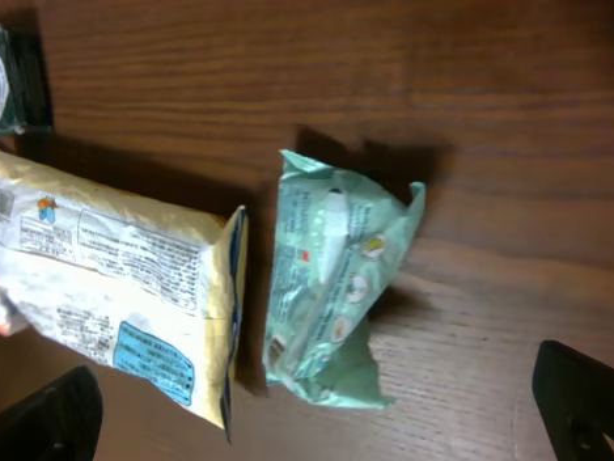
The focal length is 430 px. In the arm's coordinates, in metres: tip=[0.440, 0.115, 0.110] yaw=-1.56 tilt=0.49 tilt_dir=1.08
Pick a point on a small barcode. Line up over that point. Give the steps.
Small barcode: at (0, 197)
Where the gripper would land: (413, 263)
Offset right in the image ~ -0.243 m
Offset up in the image ~ 0.023 m
Image right, in the arm's axes = (cos(yaw), sin(yaw)) = (cos(-1.56), sin(-1.56)) = (0.011, -1.000)
Image up, in the arm's axes = (-sin(yaw), cos(yaw)) = (1.000, 0.011)
Move = offset right * image right + offset up * image up = -0.243 * (0.011, -1.000) + 0.023 * (1.000, 0.011) = (0.020, 0.243) m
Target = tip + move = (0.440, 0.115) + (0.020, 0.243) = (0.460, 0.358) m
Distance to move = sqrt(0.020**2 + 0.243**2) = 0.244 m
Lined up already (within 0.02 m)? 0.244 >= 0.02, so no
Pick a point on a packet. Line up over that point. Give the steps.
Packet: at (347, 227)
Where the gripper would land: (413, 263)
Offset right in the image ~ -0.022 m
Offset up in the image ~ 0.021 m
Image right, in the arm's axes = (cos(yaw), sin(yaw)) = (cos(-1.56), sin(-1.56)) = (0.011, -1.000)
Image up, in the arm's axes = (-sin(yaw), cos(yaw)) = (1.000, 0.011)
Move = offset right * image right + offset up * image up = -0.022 * (0.011, -1.000) + 0.021 * (1.000, 0.011) = (0.021, 0.022) m
Target = tip + move = (0.440, 0.115) + (0.021, 0.022) = (0.461, 0.137) m
Distance to move = sqrt(0.021**2 + 0.022**2) = 0.030 m
Lined up already (within 0.02 m)? 0.030 >= 0.02, so no
